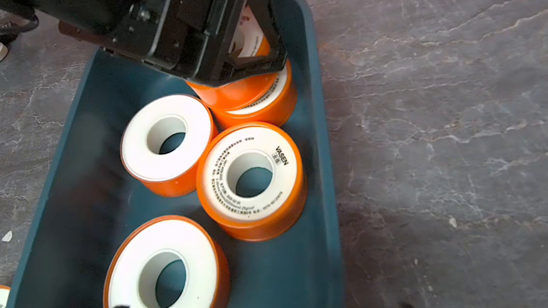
Input: Tell me the distance from the camera to the orange sealing tape roll at pixel (258,215). Measure in cm. Just the number.
Output: 19.4
Input: Tell me the width of the orange sealing tape roll at pixel (258,215) in the real world. Measure in cm. Just the number.
Output: 6.8
